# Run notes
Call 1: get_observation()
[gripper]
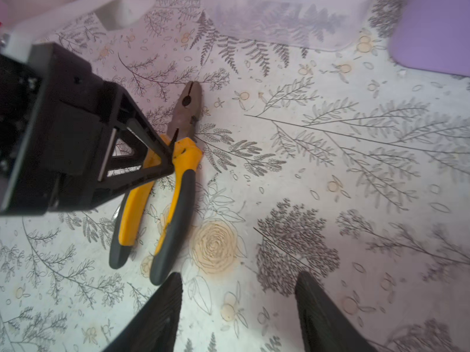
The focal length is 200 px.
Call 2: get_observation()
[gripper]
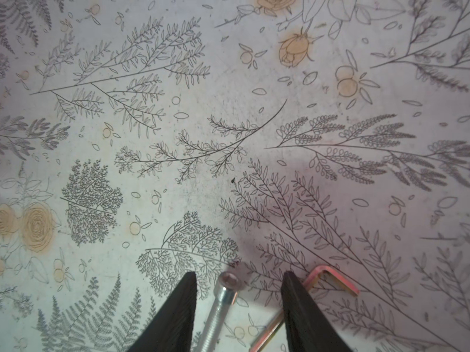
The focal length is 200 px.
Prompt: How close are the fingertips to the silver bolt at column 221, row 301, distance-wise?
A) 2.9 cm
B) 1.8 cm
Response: A)

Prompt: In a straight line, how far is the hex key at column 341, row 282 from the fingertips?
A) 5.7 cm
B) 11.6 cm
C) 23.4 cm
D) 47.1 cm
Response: A)

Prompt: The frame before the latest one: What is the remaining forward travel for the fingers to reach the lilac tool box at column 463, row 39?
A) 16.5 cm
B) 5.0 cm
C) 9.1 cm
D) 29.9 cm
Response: C)

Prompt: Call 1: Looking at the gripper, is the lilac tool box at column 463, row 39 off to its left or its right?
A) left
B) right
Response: B)

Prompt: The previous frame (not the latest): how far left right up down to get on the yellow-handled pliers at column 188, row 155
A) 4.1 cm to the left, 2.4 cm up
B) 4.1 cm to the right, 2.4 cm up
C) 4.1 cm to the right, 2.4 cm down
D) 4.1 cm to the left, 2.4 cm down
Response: A)

